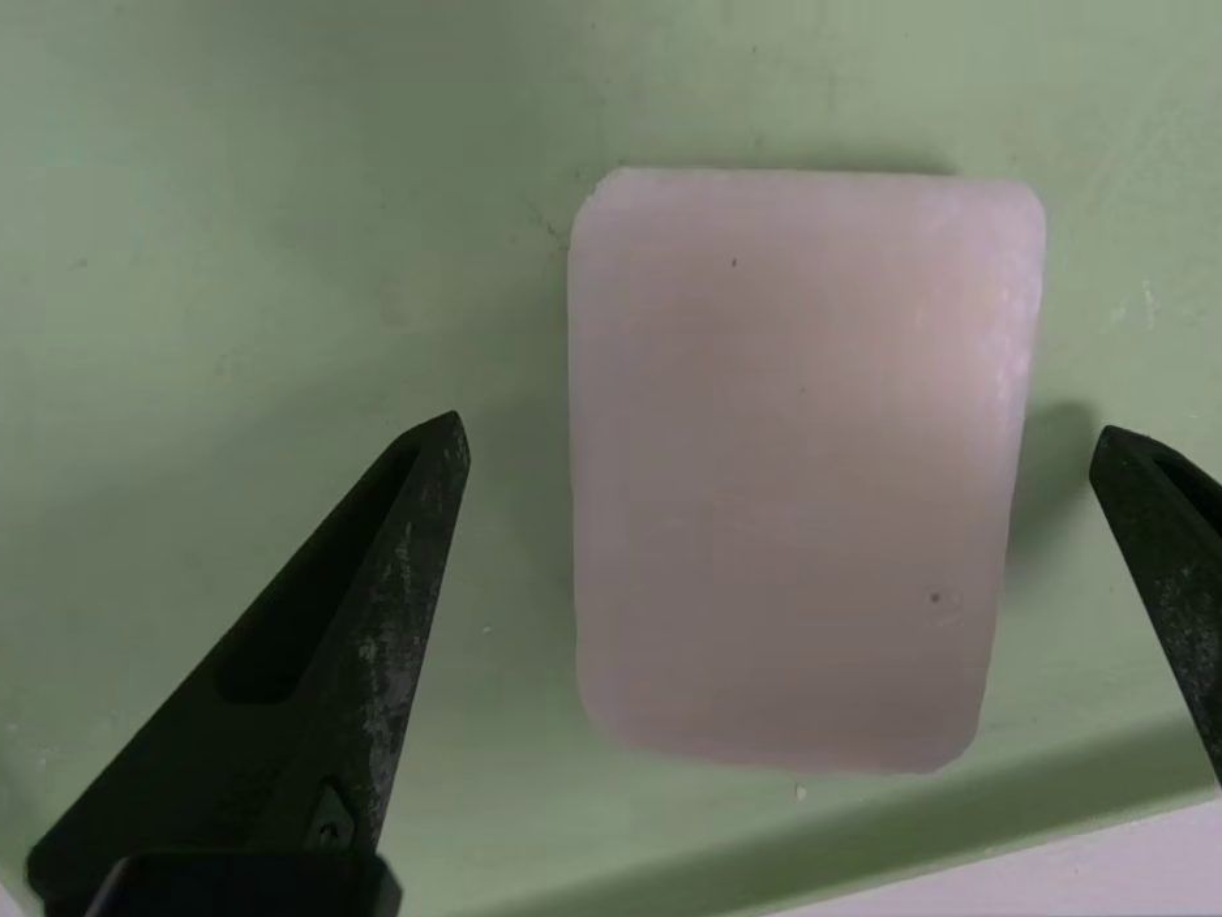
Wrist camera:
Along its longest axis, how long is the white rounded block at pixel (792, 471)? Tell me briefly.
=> around 80 millimeters
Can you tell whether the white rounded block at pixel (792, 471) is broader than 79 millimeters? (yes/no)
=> no
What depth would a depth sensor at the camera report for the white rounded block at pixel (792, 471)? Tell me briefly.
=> Somewhere near 106 millimeters.
